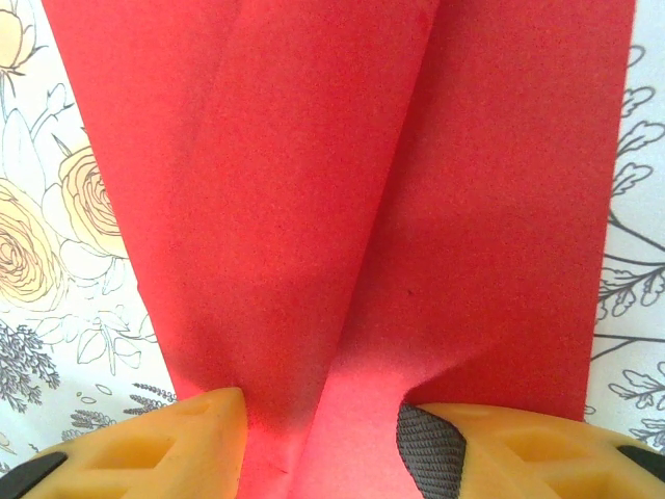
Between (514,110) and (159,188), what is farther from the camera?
(159,188)

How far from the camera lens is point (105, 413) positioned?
0.356ft

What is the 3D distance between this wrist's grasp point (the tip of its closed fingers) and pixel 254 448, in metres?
0.024

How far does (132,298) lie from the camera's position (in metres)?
0.088

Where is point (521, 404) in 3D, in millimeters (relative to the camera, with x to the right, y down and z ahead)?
(33, 27, 71)

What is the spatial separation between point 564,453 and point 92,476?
2.83 inches

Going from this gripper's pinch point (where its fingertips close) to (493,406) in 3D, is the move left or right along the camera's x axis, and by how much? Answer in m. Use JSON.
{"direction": "right", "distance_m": 0.029}

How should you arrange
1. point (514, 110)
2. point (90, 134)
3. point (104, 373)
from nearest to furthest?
1. point (514, 110)
2. point (90, 134)
3. point (104, 373)

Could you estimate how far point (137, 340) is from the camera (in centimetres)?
9.3

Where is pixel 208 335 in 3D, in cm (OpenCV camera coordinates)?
(-2.7, 1.8, 8.5)

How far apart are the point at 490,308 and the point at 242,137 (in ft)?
0.158

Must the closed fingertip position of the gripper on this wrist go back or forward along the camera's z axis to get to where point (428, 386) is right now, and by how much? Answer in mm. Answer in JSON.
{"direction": "back", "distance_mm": 19}

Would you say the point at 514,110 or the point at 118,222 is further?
the point at 118,222

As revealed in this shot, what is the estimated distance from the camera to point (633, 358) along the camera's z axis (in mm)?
62

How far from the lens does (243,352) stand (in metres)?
0.084

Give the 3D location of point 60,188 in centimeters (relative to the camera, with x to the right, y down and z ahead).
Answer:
(-5.5, -1.2, 8.1)

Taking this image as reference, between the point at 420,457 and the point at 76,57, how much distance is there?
0.307ft

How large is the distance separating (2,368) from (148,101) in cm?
9.8

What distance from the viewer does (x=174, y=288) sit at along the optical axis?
0.274ft

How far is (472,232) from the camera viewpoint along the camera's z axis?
6.1 centimetres

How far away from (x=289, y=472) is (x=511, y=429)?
5.5 cm

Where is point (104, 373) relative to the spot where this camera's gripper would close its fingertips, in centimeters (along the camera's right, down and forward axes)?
(-6.0, -0.4, 0.8)

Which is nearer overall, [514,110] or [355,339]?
[514,110]

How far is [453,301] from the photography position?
6.6 centimetres

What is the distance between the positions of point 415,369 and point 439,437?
0.040 feet

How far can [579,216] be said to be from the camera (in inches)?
2.19

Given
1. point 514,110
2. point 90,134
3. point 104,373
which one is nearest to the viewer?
point 514,110
